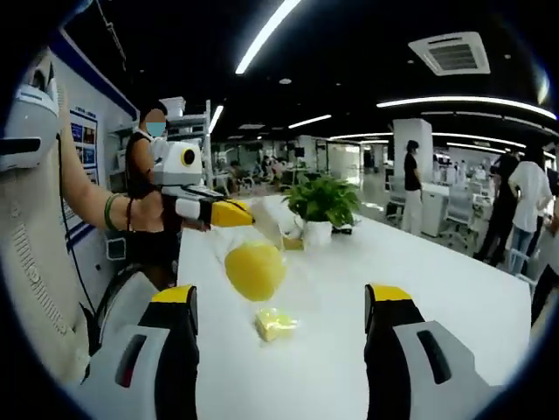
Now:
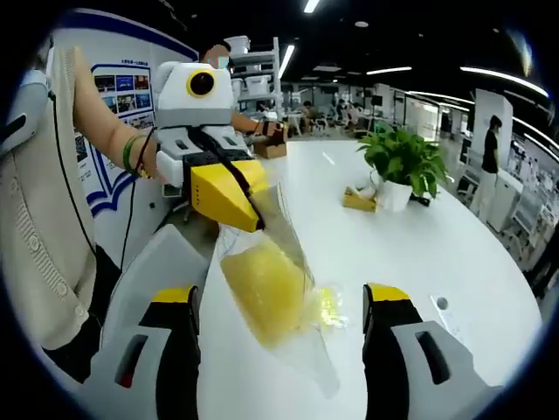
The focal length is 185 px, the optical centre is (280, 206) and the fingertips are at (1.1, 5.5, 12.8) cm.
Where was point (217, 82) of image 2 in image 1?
[195, 156]
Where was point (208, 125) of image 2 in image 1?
[191, 184]
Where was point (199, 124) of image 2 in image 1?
[187, 184]
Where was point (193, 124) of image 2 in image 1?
[183, 184]
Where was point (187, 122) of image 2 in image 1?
[181, 182]
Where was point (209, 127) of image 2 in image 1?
[191, 186]
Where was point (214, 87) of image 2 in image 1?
[194, 159]
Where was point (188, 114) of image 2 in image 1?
[181, 176]
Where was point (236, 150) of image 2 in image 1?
[220, 196]
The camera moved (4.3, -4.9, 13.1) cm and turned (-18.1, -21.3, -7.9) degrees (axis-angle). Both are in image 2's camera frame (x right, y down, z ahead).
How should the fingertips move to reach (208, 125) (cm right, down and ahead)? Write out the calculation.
Same point in image 1: (191, 184)
Lens distortion: large, but it mostly cancels out here
Corrected for the turn = (191, 184) rotated by (18.1, 21.3, 7.9) degrees = (269, 118)
Disparity in x = 269 - 208 = 61 px
Pixels from centre = 269 - 280 = -11 px
Depth = (focal length * move right - pixels from centre * move ahead) / disparity = (185 * 4.3 - (-11) * 13.1) / 61 = (795.5 - (-144.1)) / 61 = 939.6 / 61 = 15.4 cm
Right of the camera ≈ -6.9 cm
Down from the camera ≈ -7.7 cm
Offset = (right, down, depth) - fingertips = (-6.9, -7.7, 15.4) - (1.1, 5.5, 12.8) = (-8.0, -13.2, 2.6) cm
Would closing now pinch that exact spot? no
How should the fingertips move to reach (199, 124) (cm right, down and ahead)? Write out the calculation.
Same point in image 1: (187, 184)
Lens distortion: large, but it mostly cancels out here
Corrected for the turn = (187, 184) rotated by (18.1, 21.3, 7.9) degrees = (266, 117)
Disparity in x = 266 - 199 = 67 px
Pixels from centre = 266 - 280 = -14 px
Depth = (focal length * move right - pixels from centre * move ahead) / disparity = (185 * 4.3 - (-14) * 13.1) / 67 = (795.5 - (-183.4)) / 67 = 978.9 / 67 = 14.6 cm
Right of the camera ≈ -7.5 cm
Down from the camera ≈ -7.6 cm
Offset = (right, down, depth) - fingertips = (-7.5, -7.6, 14.6) - (1.1, 5.5, 12.8) = (-8.6, -13.1, 1.8) cm
Would closing now pinch that exact spot? no
